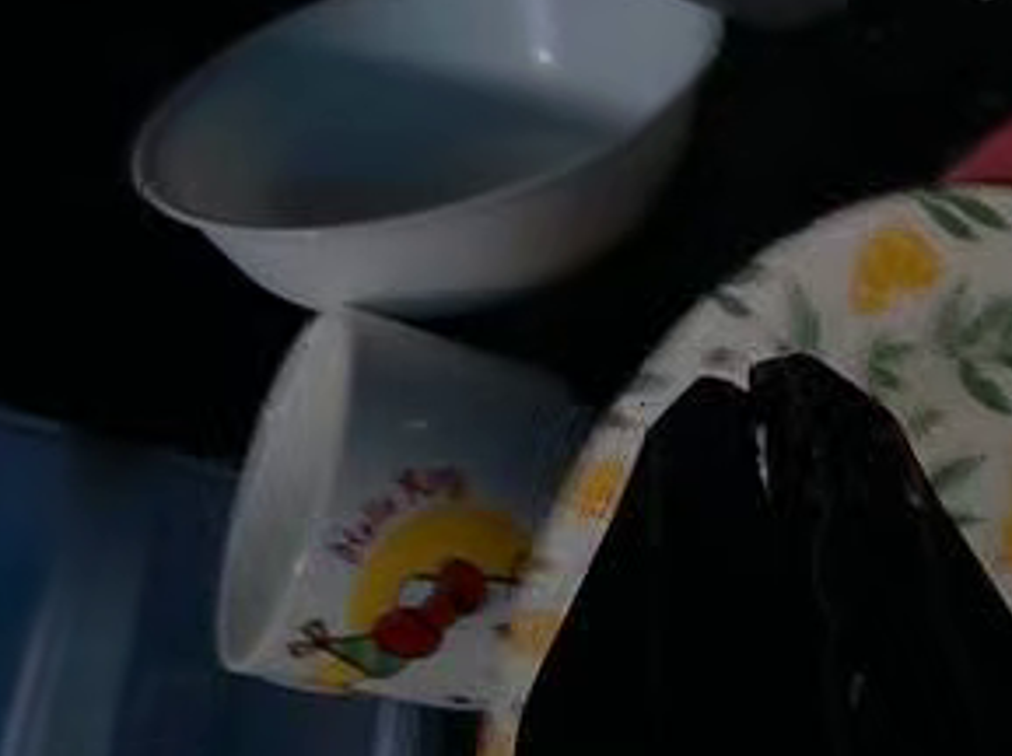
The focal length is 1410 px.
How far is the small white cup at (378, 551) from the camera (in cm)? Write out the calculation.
Real size ≈ 8.3 cm
Opposite edges: (331, 692), (451, 341)
Size in pixels = √((451 − 331)² + (692 − 341)²) = 371 px
Depth = focal length × real size ÷ size in pixels = 1410 × 8.3 ÷ 371 = 31.5 cm
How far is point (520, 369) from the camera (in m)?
0.332
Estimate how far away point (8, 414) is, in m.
0.433
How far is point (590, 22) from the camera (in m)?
0.405
